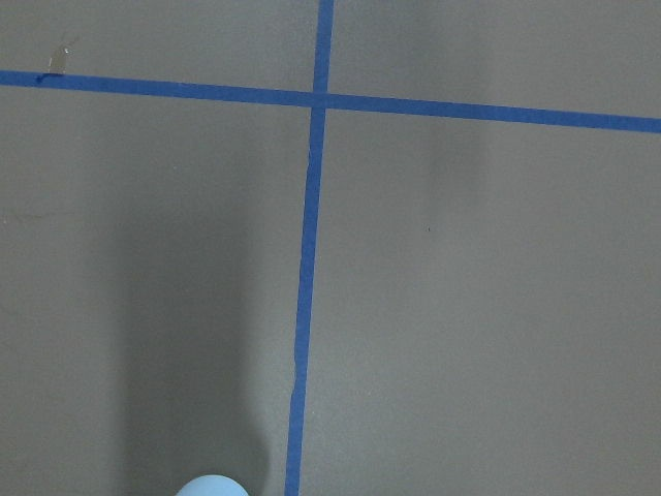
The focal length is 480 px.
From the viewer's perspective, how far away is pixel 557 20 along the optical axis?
33.7 centimetres

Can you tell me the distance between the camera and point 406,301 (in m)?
0.341

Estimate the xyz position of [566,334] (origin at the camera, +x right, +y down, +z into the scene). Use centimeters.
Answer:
(17.1, 6.4, 34.6)

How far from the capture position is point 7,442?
13.20 inches

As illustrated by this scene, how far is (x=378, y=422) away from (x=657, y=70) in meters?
0.323

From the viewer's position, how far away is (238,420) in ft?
1.115

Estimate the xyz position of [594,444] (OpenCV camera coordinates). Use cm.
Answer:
(19.4, 14.6, 34.9)

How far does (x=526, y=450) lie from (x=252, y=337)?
0.707 ft

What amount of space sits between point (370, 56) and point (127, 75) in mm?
169

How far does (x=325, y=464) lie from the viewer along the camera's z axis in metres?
0.343

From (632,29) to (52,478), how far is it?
1.718 ft

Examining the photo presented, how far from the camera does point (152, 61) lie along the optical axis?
0.329 metres

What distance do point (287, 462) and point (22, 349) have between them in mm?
203

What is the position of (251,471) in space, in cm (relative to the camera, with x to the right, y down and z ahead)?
(-5.7, 16.2, 34.1)

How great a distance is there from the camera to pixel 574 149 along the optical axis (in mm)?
341

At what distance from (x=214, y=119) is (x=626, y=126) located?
0.294 m

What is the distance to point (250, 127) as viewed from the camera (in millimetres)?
333

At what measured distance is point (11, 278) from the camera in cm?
33.1
